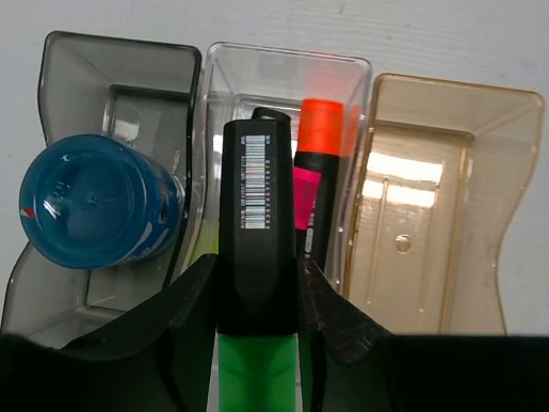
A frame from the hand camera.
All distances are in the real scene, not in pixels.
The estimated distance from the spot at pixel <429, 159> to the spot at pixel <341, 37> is ten centimetres.
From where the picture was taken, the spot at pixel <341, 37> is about twenty-seven centimetres away.
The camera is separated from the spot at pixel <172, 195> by twenty-three centimetres.
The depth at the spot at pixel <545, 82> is twenty-six centimetres.
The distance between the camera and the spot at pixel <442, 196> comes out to twenty-six centimetres.
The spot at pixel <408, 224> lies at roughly twenty-six centimetres from the camera.
